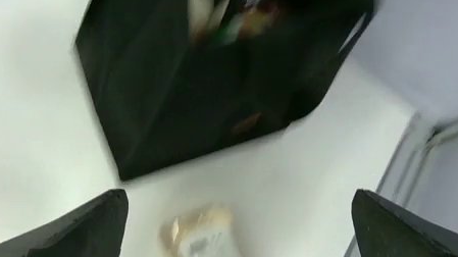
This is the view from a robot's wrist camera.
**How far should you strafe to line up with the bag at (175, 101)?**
Left: 5.6 centimeters

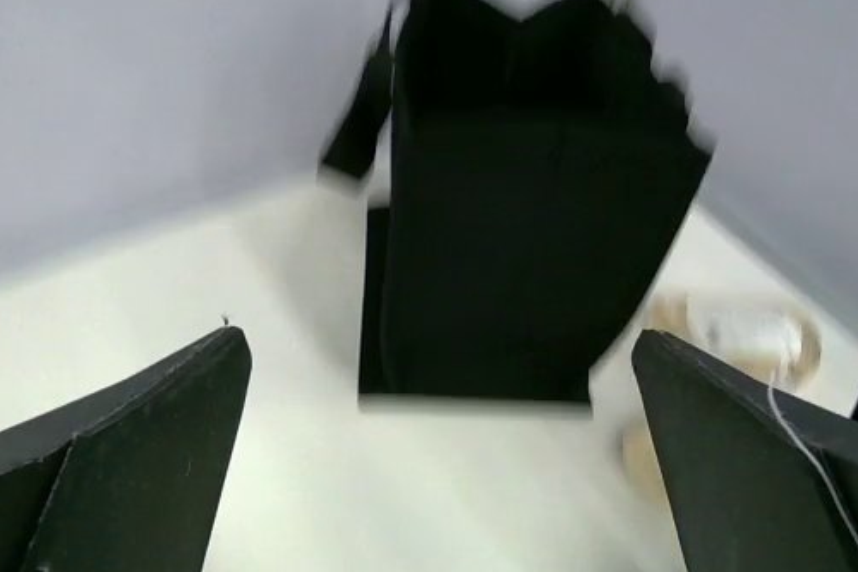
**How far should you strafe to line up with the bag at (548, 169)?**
Right: 6.1 centimeters

